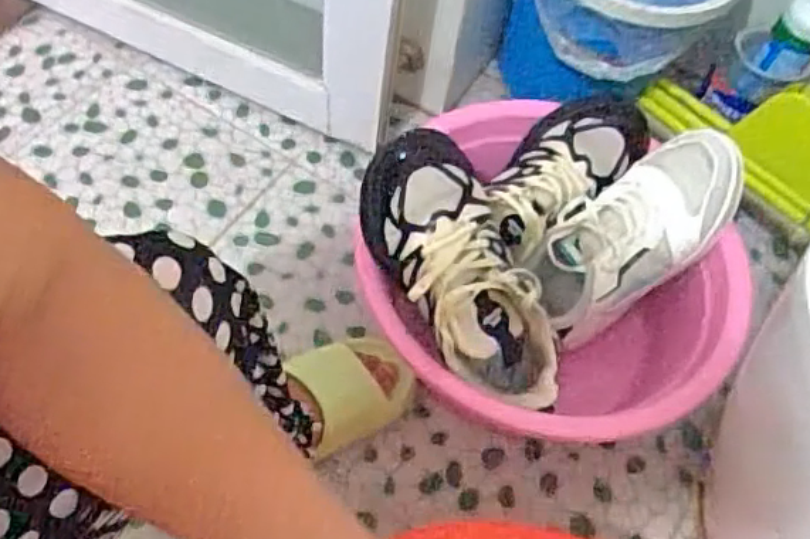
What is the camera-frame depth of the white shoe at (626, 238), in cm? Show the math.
Edge pixels: (542, 301), (742, 156)
True size across the line of sight ≈ 26.3 cm
Apparent size = √((742 - 542)² + (301 - 156)²) = 247 px
Focal length ≈ 790 px
Distance = focal length × true size / apparent size = 790 × 26.3 / 247 = 84.1 cm
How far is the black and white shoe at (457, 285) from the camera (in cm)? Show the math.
Edge pixels: (378, 150), (553, 403)
True size across the line of sight ≈ 28.6 cm
Apparent size = √((553 - 378)² + (403 - 150)²) = 308 px
Distance = focal length × true size / apparent size = 790 × 28.6 / 308 = 73.4 cm
